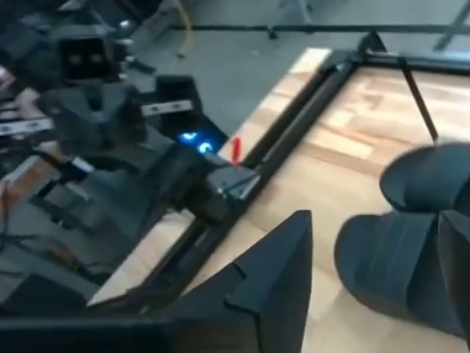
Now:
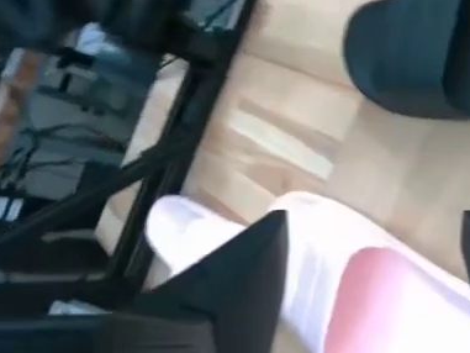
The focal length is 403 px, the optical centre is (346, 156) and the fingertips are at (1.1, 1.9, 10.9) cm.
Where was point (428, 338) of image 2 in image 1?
out of view
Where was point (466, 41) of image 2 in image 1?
[428, 271]
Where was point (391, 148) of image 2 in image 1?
[359, 338]
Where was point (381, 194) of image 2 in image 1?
out of view
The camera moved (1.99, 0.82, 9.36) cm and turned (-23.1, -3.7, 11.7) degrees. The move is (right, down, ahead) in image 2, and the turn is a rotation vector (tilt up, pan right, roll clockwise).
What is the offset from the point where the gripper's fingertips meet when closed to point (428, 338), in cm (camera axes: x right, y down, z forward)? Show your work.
In image 1: out of view, so can't triangulate
Depth ≈ 29.3 cm
Right of the camera ≈ 6.0 cm
Down from the camera ≈ 13.4 cm
Offset = (right, down, depth) - fingertips = (6.0, 13.4, 29.3) - (1.1, 1.9, 10.9) = (4.9, 11.5, 18.4) cm
Between the fingers? no
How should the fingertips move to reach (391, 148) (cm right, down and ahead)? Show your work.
In image 1: (359, 338)
Lens distortion: small, but the shift is too small to rely on once the turn is undone
Depth ≈ 32.4 cm
Right of the camera = (x - centre x) · depth / focal length = (391 - 346) · 32.4 / 403 = 3.6 cm
Down from the camera = (y - centre y) · depth / focal length = (148 - 156) · 32.4 / 403 = -0.6 cm
Offset = (right, down, depth) - fingertips = (3.6, -0.6, 32.4) - (1.1, 1.9, 10.9) = (2.5, -2.5, 21.5) cm
Between the fingers? no
